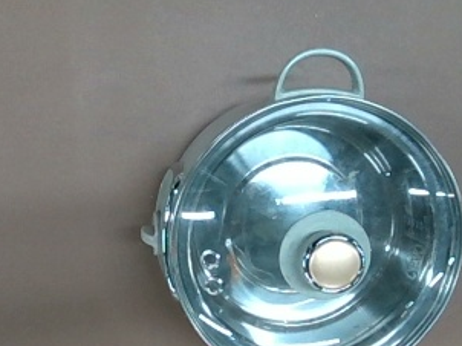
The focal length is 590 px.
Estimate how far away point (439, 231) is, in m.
0.49
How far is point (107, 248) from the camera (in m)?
0.60
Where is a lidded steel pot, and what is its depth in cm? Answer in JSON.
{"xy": [318, 254], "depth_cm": 43.4}
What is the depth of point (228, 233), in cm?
50.8
